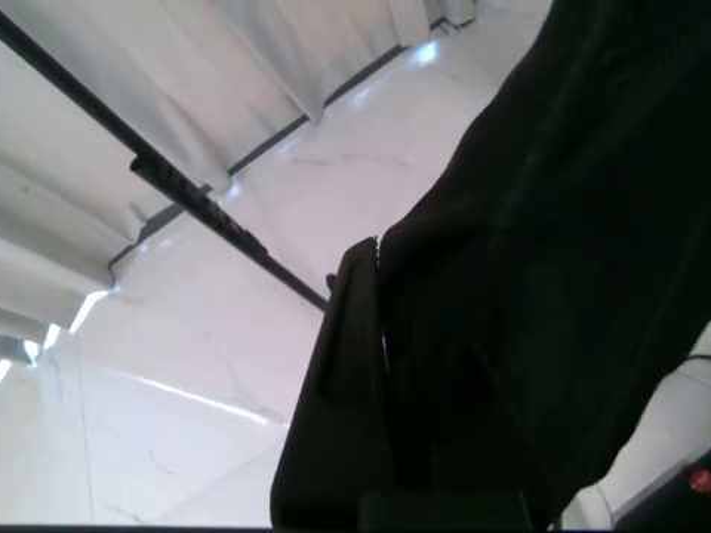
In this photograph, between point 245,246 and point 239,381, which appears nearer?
point 245,246

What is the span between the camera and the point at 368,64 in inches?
63.68

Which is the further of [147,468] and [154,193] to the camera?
[154,193]

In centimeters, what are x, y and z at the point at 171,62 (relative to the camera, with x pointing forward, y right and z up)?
(135.2, -52.2, 57.7)

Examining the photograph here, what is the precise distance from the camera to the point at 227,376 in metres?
1.34

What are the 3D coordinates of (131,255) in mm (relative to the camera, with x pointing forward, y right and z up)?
(1713, -806, 39)

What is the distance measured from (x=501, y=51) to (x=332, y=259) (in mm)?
807

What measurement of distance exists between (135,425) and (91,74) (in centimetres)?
98.4

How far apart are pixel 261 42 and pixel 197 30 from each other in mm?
180

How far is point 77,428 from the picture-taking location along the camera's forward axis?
1.47 metres

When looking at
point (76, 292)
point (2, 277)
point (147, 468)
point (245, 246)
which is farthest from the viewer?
point (76, 292)

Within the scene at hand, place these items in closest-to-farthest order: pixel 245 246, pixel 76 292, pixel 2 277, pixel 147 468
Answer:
pixel 245 246 < pixel 147 468 < pixel 2 277 < pixel 76 292

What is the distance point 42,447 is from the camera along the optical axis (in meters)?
1.49

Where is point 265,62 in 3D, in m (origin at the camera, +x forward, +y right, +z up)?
(1.421, -0.264, 0.602)

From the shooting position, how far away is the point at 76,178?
1.49m

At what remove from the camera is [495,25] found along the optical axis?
59.28 inches

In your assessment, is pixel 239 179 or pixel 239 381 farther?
pixel 239 179

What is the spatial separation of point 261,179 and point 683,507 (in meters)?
1.38

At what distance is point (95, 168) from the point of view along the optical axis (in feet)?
4.91

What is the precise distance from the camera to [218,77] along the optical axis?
1456 mm

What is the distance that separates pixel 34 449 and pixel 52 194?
0.81 m

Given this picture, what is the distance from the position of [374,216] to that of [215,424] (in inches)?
28.25

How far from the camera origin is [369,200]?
1.41m
